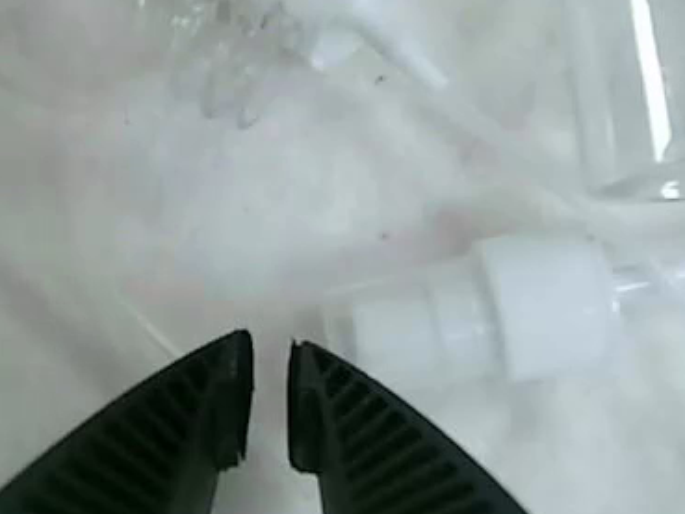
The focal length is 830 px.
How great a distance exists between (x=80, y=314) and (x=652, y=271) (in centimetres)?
11.4

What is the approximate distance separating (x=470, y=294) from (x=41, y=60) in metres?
0.097

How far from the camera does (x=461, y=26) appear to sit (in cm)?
17.3

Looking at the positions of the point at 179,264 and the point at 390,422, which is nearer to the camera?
the point at 390,422

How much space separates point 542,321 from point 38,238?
9.9 centimetres

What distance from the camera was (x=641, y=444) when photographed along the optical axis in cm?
16.9

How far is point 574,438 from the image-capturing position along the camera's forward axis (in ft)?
0.551

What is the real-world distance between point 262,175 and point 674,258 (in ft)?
0.277

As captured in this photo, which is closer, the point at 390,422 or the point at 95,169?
the point at 390,422

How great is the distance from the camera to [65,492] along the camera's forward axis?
0.320ft

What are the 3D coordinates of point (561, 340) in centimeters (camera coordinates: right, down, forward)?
(4.1, 1.6, 15.9)

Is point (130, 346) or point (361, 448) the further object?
point (130, 346)

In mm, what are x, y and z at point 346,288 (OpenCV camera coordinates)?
(1, 6, 168)

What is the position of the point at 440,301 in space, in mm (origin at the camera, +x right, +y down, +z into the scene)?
(19, 8, 160)

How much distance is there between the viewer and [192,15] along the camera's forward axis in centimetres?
17.0

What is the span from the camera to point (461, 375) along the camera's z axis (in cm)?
16.1

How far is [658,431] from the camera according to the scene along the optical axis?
169 mm

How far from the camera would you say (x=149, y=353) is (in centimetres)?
16.2

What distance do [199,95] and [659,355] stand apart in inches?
4.19

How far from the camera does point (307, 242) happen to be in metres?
0.170

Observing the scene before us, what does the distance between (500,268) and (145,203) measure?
0.235ft
